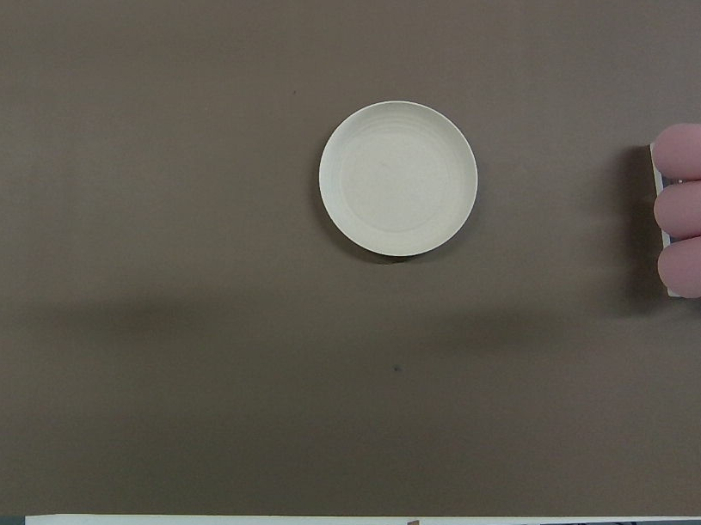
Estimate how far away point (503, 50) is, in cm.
88.7
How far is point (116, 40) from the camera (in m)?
0.89
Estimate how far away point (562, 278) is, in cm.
84.7
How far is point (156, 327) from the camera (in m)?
0.84
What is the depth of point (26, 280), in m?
0.84
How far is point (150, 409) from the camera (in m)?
0.83
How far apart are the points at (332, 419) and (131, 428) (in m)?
0.28
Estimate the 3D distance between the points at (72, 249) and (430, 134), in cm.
54.7
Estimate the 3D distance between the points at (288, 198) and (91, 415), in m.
0.41
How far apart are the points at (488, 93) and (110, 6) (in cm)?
58.3
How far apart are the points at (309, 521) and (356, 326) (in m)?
0.27
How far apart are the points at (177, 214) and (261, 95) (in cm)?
21.6
